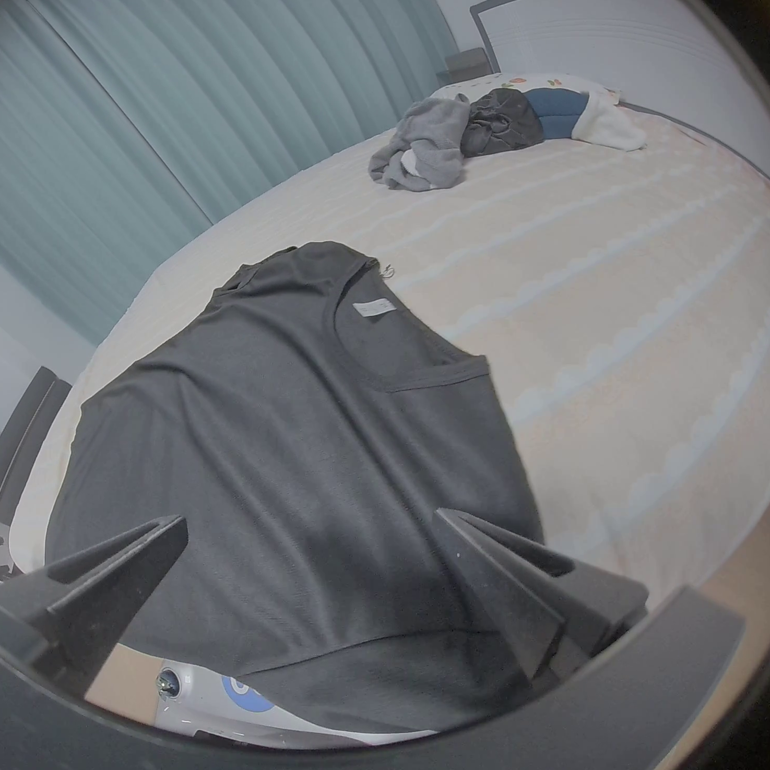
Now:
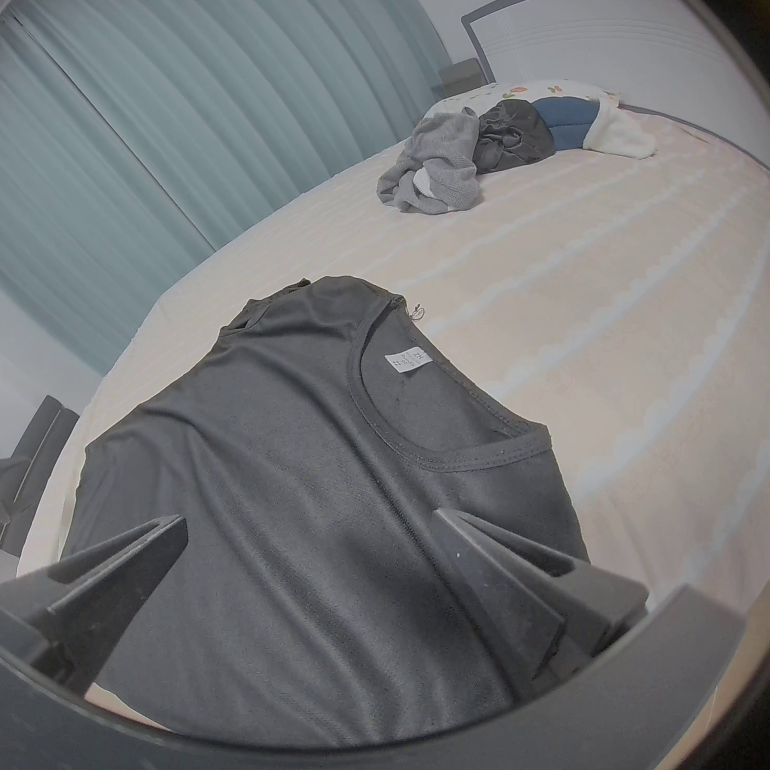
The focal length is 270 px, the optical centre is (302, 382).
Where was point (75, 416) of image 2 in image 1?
[68, 386]
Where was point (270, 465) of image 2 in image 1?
[251, 398]
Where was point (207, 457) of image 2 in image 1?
[196, 398]
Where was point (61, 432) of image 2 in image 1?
[55, 401]
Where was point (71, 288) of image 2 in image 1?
[67, 260]
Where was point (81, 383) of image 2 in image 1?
[75, 354]
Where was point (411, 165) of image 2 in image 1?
[401, 145]
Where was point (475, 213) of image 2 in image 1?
[454, 190]
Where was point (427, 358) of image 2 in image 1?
[391, 307]
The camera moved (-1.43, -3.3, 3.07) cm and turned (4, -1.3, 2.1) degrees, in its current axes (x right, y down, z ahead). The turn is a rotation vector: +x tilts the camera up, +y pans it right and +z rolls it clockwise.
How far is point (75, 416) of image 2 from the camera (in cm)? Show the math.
In image 1: (68, 386)
Lens distortion: too large to triangulate
Depth ≈ 182.8 cm
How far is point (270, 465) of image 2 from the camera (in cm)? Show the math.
In image 1: (251, 398)
Lens distortion: small
Without the rotation = (251, 398) rotated by (-4, 1.3, -2.1) degrees = (258, 419)
Shift in y = 419 − 465 = -46 px
Pixels from centre = 419 − 382 = 37 px
Depth = (focal length × move down − pixels from centre × move ahead) ÷ shift = (270 × (-3.3) − 37 × 3.07) ÷ (-46) = (-891 − 113.59) ÷ (-46) = -1004.59 ÷ (-46) = 21.8 cm
